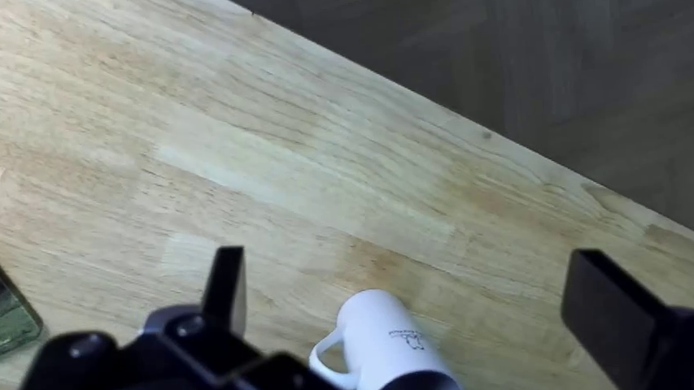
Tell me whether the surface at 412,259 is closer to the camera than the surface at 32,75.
Nope
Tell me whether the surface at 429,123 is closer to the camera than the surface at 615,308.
Nope
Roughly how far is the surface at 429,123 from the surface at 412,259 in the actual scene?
13cm
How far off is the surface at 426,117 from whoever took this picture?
52cm
